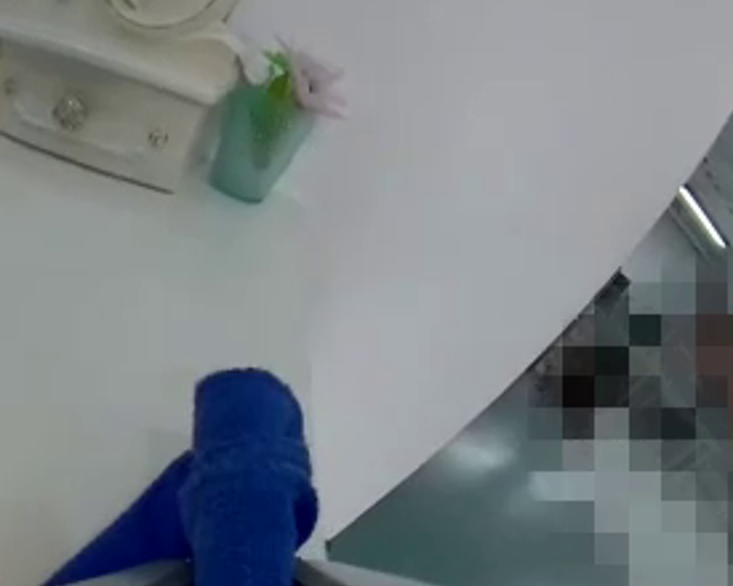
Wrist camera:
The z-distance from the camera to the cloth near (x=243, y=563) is 0.071 meters.
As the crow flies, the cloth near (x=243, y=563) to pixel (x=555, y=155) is 0.504 meters.
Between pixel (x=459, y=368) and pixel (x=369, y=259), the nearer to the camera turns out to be pixel (x=369, y=259).
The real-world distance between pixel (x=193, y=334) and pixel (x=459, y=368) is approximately 0.465 meters.
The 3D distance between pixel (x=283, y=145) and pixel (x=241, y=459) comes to 0.321 meters.
